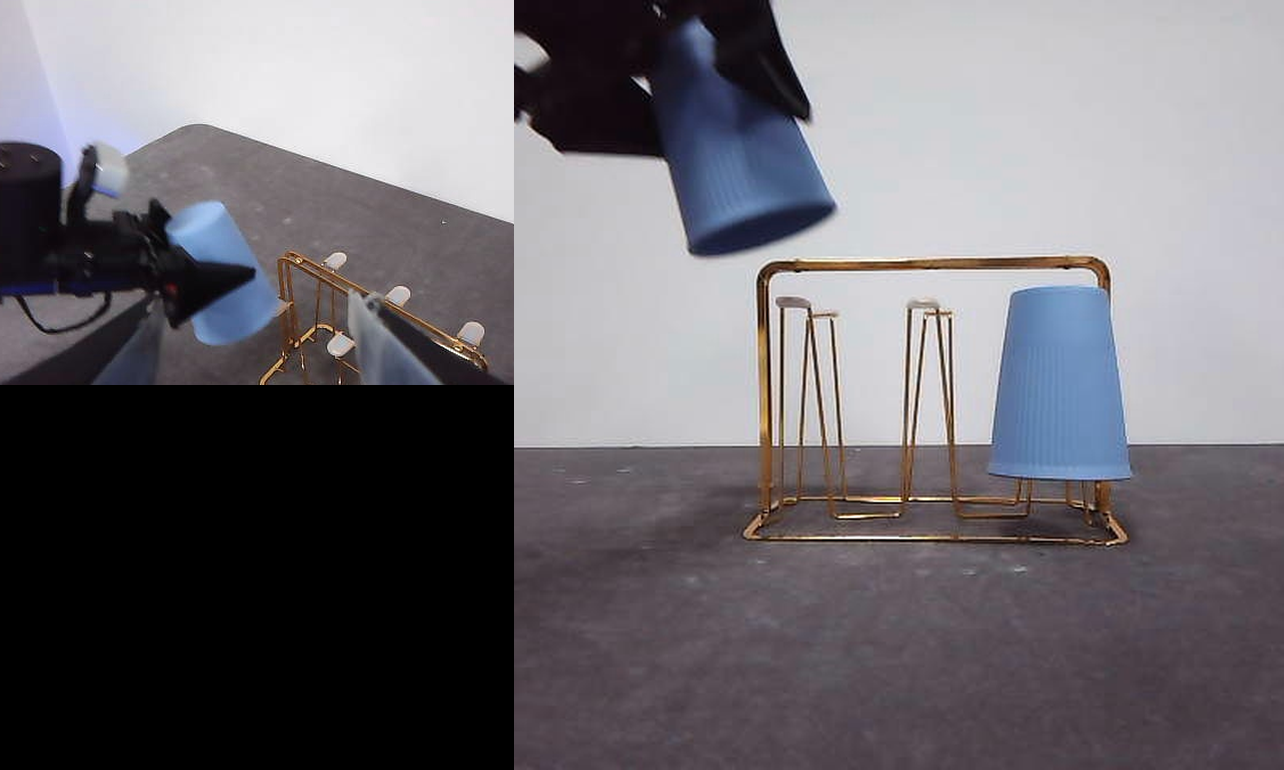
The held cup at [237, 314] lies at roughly 46 centimetres from the camera.
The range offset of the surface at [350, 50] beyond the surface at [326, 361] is 24 centimetres.
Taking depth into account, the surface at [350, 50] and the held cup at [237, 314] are 57 centimetres apart.
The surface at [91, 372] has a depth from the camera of 9 centimetres.
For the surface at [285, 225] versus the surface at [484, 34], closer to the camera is the surface at [484, 34].
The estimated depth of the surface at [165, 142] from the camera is 114 centimetres.
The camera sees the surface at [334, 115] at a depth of 96 centimetres.
